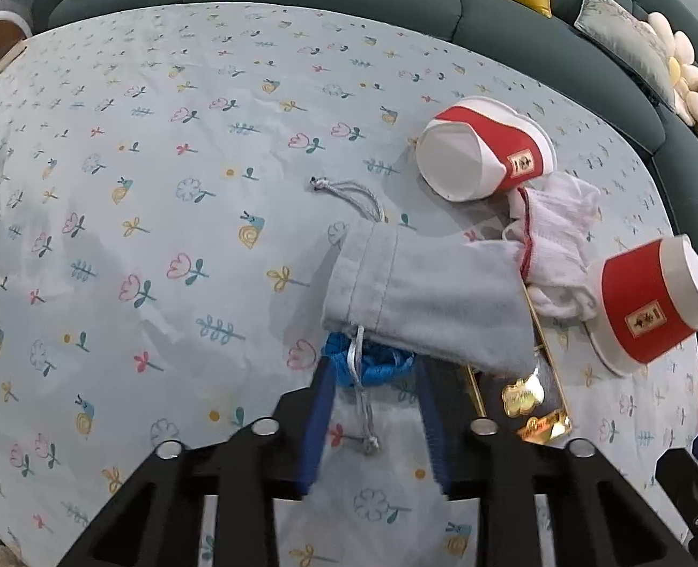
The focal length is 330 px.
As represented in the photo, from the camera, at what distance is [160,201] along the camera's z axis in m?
0.168

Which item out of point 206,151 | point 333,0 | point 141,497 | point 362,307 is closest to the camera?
point 141,497

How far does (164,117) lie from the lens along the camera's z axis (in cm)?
19.5

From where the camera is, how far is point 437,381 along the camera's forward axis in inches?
4.03

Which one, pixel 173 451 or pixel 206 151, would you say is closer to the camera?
pixel 173 451

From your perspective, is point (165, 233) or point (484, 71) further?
point (484, 71)

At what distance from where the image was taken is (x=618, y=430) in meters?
0.150

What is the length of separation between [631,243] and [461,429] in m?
0.278

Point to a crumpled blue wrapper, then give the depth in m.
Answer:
(371, 362), 0.135 m

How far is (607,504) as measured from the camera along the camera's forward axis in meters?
0.044

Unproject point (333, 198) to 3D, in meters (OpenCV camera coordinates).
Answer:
(-0.009, -0.049, 0.185)

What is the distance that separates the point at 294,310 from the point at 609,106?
0.929 meters

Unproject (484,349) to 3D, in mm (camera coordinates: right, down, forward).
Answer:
(58, 28, 131)

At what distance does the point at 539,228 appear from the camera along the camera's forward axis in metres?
0.173

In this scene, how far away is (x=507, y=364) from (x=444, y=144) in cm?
12.6

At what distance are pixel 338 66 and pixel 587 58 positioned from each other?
0.801 meters

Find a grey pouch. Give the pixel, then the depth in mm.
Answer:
(422, 295), 139 mm

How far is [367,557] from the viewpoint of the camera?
113 millimetres

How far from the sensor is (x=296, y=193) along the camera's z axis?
0.183 metres
